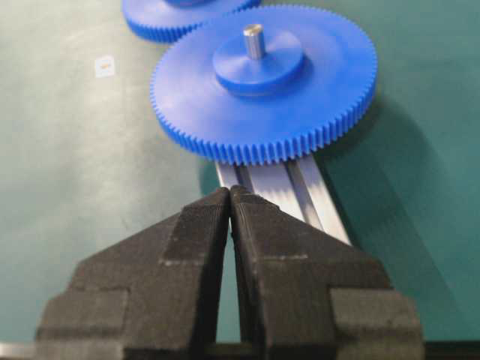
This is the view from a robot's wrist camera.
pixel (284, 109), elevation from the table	5.1 centimeters.
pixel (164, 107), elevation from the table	5.3 centimeters.
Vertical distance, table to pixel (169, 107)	5.3 centimeters.
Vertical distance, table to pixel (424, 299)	0.0 centimeters.
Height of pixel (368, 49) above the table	5.2 centimeters.
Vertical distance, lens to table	24.6 centimeters.
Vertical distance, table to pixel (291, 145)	4.7 centimeters.
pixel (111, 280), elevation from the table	19.1 centimeters.
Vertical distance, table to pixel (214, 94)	5.2 centimeters.
